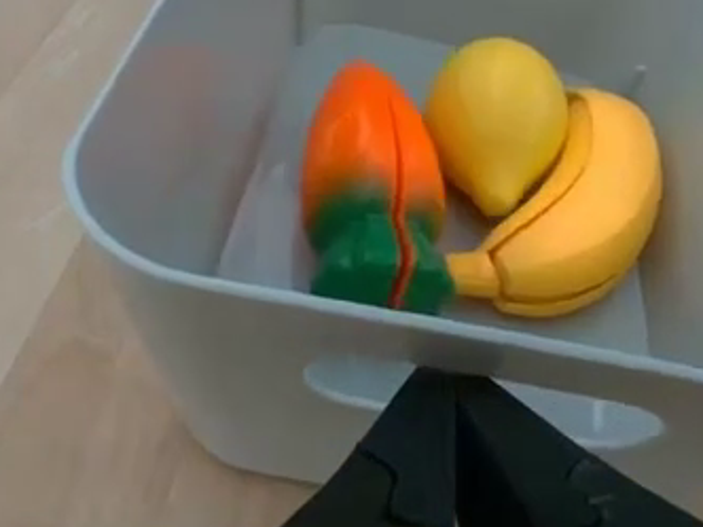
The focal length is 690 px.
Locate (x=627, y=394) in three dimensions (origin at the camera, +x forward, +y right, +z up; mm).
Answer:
(102, 42, -20)

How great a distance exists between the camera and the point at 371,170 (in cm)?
18.2

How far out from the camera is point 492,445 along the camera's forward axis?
0.076 metres

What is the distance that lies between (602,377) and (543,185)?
111 mm

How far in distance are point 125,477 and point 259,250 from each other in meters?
0.071

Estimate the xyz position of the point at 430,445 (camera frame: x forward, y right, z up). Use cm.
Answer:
(7.5, 0.9, -2.0)

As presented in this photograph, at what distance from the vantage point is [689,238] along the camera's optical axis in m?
0.183

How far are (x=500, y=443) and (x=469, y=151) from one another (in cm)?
13.4

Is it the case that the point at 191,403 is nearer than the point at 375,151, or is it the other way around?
the point at 191,403

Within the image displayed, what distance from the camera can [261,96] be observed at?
218 millimetres

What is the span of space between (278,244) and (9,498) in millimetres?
92

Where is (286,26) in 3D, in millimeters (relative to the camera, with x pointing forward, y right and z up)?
(236, -21, 80)

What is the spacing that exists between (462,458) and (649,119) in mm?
174

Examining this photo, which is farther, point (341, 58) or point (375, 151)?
point (341, 58)

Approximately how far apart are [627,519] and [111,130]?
0.103 metres

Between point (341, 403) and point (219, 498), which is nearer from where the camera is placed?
point (341, 403)

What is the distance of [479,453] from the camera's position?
0.261 ft

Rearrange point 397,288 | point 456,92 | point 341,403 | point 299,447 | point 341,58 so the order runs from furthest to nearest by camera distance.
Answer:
point 341,58
point 456,92
point 397,288
point 299,447
point 341,403

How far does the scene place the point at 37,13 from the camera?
0.255 metres

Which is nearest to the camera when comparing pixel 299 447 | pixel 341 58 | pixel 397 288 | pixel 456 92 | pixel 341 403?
pixel 341 403

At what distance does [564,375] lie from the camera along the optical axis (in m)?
0.100

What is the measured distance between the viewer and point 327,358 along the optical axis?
10.7 cm

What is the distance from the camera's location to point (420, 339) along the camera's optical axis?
0.098 meters
